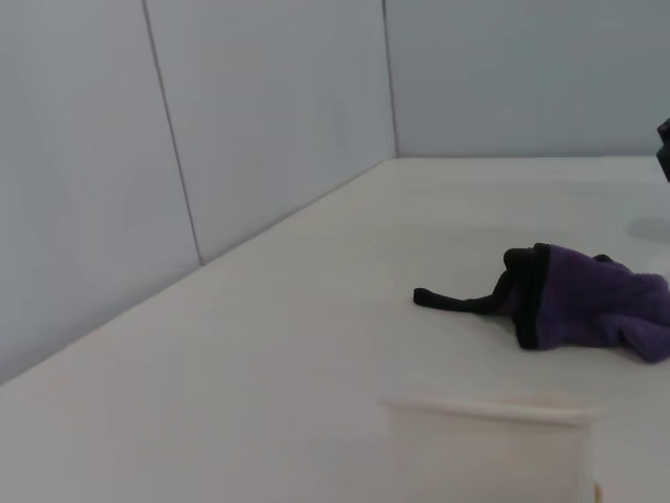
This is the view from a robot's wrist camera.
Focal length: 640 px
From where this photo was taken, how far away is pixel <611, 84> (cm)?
Approx. 72.5 centimeters
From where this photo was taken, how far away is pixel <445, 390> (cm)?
Approx. 34.8 centimeters
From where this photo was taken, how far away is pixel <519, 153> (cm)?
Approx. 80.0 centimeters
